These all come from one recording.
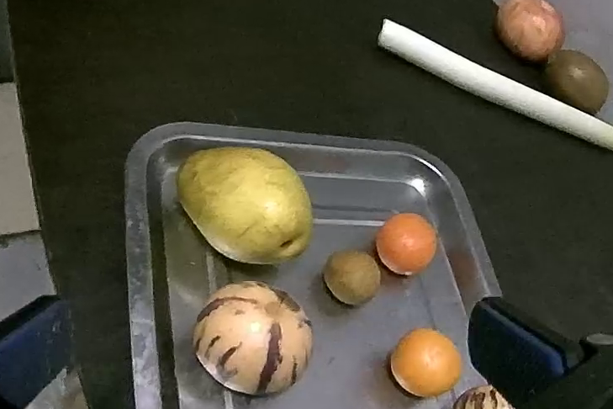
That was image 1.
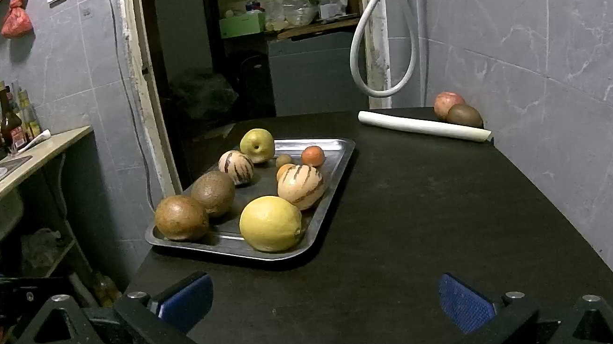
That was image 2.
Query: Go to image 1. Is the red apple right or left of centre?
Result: Right
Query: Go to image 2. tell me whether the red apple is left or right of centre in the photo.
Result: Right
